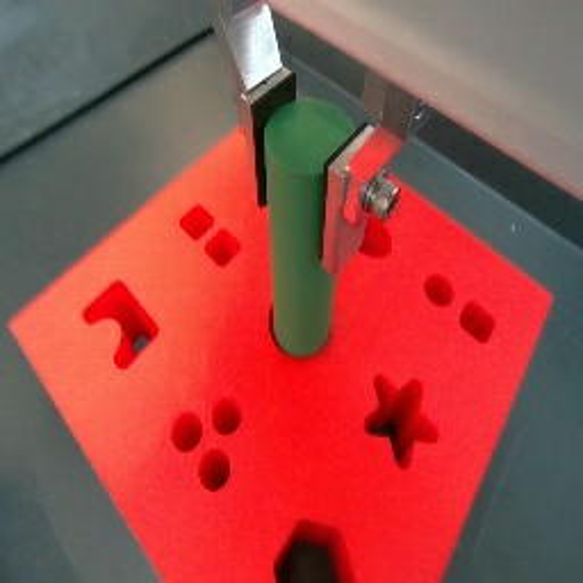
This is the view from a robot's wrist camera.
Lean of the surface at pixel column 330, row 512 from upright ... 87 deg
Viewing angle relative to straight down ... 34 deg
